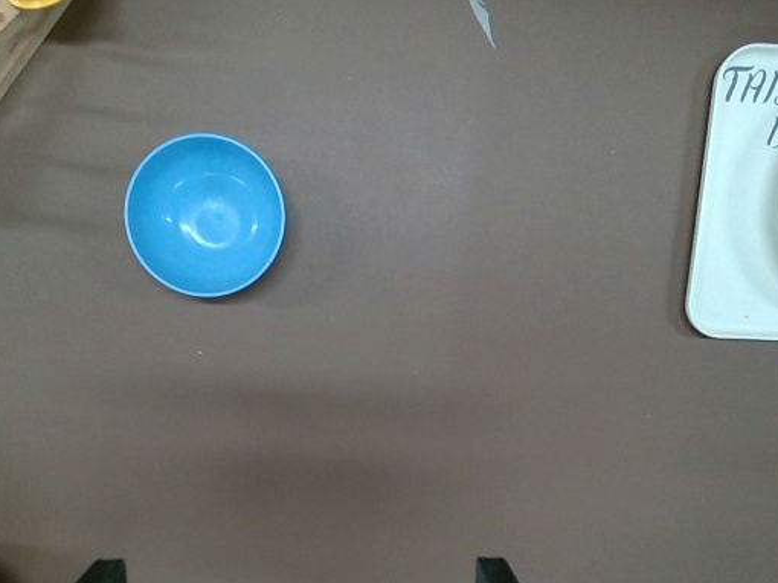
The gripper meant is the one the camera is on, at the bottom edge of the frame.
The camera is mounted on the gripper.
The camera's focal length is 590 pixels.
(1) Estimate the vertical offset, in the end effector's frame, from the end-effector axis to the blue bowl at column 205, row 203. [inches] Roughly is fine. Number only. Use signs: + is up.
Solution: 6
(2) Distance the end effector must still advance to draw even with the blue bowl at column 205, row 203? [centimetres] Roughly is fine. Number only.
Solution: 38
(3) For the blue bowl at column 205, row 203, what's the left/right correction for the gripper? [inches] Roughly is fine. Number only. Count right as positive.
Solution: -4
